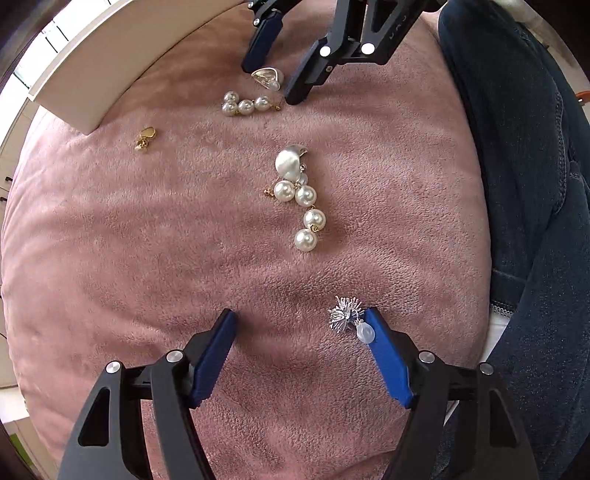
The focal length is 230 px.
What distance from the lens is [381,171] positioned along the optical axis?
0.122 metres

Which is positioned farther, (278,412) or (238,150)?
(238,150)

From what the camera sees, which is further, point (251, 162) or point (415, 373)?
point (251, 162)

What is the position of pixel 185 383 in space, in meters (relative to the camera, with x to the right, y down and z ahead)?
(-0.041, 0.047, 0.066)

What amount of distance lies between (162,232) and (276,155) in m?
0.085

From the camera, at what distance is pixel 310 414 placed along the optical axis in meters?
0.105

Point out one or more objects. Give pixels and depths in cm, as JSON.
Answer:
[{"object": "soft pink blanket", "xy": [148, 259], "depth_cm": 12.0}, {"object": "little silver spiky earring", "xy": [345, 316], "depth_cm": 11.3}]

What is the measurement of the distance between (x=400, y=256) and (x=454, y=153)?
9.4 cm

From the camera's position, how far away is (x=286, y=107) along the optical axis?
0.132 meters

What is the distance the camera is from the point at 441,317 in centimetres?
11.0

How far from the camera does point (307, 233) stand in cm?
11.8

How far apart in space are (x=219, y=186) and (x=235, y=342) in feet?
0.297

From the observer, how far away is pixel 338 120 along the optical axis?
0.128m

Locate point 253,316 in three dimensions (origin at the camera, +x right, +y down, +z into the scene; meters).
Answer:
(-0.023, 0.033, 0.116)

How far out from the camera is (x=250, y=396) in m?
0.110

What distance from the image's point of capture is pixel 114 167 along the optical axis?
0.127 m

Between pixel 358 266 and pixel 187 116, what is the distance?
0.161 m
